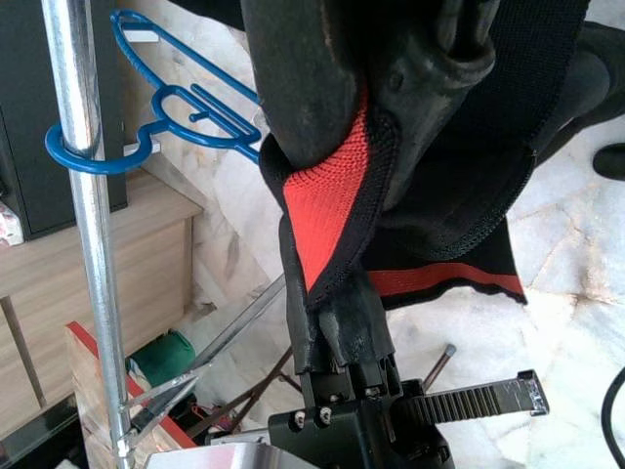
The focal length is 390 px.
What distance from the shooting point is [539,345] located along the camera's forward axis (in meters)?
0.939

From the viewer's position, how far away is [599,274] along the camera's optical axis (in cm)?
81.1

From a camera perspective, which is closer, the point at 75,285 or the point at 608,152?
the point at 608,152

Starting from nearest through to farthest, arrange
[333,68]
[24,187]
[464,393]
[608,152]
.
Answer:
[333,68] → [464,393] → [608,152] → [24,187]

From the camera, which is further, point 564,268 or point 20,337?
point 20,337

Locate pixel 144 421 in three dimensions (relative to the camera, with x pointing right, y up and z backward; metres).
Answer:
(-0.237, -0.254, -0.543)

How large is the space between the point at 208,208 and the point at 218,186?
11.1 centimetres

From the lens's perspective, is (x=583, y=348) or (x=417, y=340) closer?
(x=583, y=348)

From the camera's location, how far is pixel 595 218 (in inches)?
30.43

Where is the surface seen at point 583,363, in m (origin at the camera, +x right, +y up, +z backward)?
(0.622, -0.288, -0.904)

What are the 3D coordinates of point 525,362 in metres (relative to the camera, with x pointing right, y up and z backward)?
(0.529, -0.309, -0.977)

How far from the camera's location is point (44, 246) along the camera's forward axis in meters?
1.128

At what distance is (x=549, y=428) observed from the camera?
40.39 inches

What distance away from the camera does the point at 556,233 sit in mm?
818

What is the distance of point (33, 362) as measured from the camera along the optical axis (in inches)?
43.99

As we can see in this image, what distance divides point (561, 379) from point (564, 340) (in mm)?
119

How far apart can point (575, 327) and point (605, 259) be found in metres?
0.179

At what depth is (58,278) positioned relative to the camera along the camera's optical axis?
1.063 m

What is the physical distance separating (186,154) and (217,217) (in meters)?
0.229

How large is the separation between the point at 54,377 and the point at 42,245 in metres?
0.418

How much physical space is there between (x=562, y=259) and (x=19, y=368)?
4.638ft

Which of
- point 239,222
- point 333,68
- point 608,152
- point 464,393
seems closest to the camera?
point 333,68

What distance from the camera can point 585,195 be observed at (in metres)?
0.766
